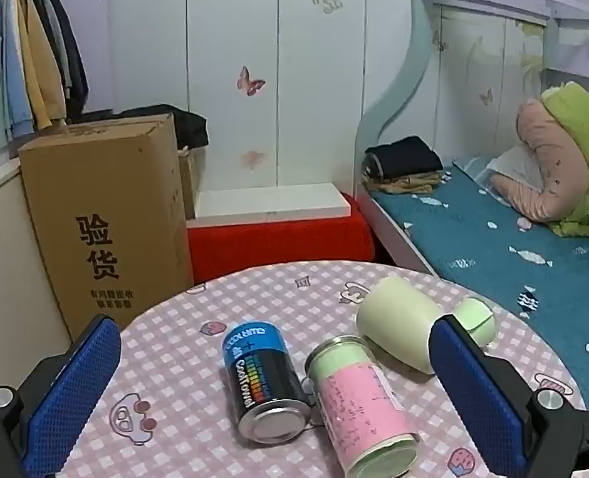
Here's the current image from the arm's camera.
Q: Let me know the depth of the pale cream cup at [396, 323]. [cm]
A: Roughly 39.6 cm
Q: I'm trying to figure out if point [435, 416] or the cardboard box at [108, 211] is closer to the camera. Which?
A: Point [435, 416]
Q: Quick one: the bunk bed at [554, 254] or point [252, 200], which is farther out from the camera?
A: Point [252, 200]
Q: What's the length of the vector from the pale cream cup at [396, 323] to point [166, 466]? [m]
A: Roughly 0.271 m
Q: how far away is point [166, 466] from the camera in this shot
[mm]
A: Roughly 294 mm
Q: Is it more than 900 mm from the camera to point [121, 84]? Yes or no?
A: Yes
